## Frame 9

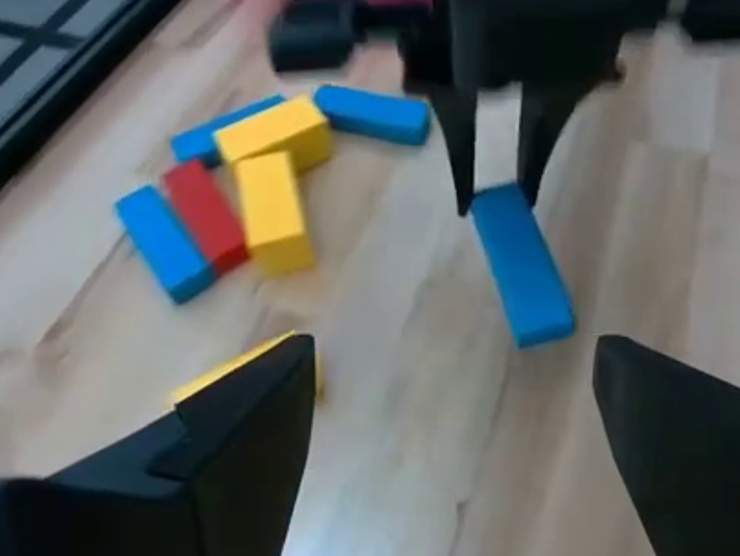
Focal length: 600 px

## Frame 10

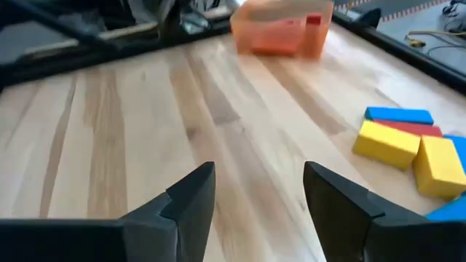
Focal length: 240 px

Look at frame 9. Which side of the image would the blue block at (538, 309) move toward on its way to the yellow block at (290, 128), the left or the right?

Left.

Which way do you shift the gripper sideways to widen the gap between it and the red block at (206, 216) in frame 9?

Right.

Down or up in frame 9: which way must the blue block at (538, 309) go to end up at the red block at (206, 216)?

Up.

